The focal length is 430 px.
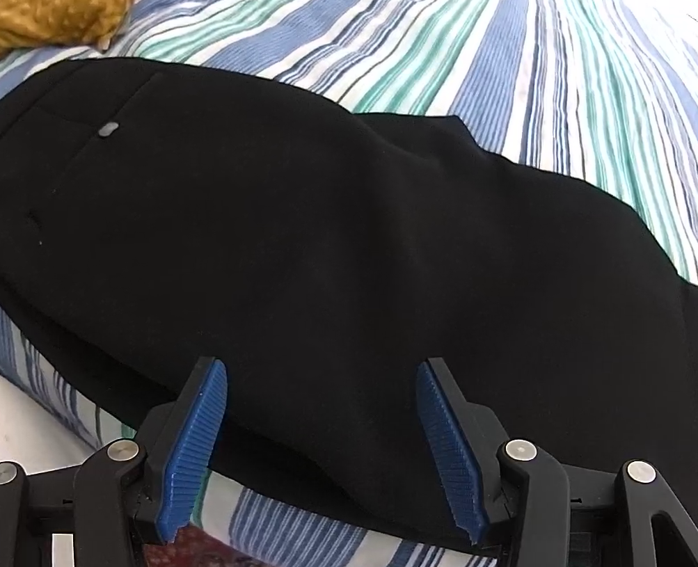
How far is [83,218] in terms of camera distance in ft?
0.567

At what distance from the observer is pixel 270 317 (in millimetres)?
176

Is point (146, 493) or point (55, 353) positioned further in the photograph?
point (55, 353)

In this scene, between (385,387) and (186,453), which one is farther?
(385,387)

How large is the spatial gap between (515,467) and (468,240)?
6.18 inches

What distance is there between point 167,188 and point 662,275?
29.1cm

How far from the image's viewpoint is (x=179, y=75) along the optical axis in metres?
0.225

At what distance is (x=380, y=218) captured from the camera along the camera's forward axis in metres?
0.215

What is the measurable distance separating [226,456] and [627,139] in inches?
18.27

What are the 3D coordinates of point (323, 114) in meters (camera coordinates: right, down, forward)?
(-0.013, -0.094, 0.227)

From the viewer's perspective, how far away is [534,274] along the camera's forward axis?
207 mm

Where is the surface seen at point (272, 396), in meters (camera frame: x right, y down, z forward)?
(-0.029, 0.043, 0.158)

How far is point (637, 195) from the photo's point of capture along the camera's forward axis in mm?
314

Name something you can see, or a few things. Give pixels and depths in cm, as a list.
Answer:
- striped bed (533,24): 51.3 cm

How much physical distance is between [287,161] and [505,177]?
13.5 cm

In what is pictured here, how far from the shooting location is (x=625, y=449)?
0.156 m

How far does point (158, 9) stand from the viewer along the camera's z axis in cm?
36.8

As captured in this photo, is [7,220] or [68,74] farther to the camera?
[68,74]
